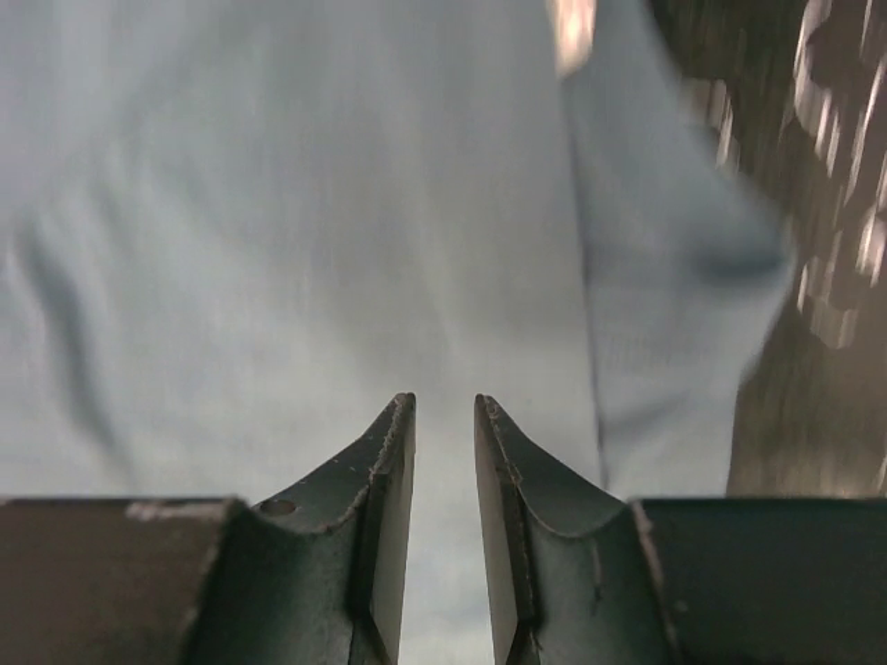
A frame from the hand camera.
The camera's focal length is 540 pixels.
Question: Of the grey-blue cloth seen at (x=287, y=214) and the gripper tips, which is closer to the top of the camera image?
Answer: The grey-blue cloth seen at (x=287, y=214)

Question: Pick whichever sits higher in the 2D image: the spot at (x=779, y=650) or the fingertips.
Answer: The fingertips

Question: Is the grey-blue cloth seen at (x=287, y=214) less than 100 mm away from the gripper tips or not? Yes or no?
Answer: Yes

